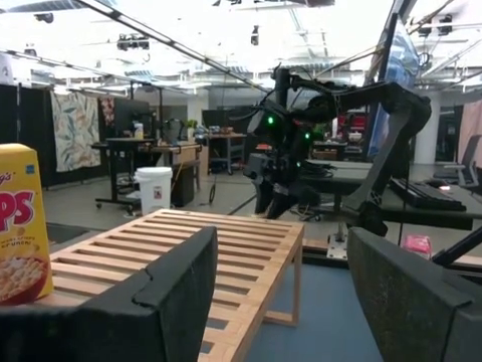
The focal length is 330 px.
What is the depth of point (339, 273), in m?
0.716
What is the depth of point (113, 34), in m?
5.151
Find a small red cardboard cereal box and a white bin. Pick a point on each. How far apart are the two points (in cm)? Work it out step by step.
Small red cardboard cereal box: at (415, 240), depth ≈ 56.9 cm
White bin: at (154, 177), depth ≈ 387.8 cm
Difference in the image plane ≈ 148.3 cm
Depth difference = 387.8 − 56.9 = 330.9 cm
Straight-line distance = √(difference in the image plane² + depth difference²) = √(148.3² + 330.9²) = 362.6 cm
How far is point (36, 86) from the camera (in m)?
5.051
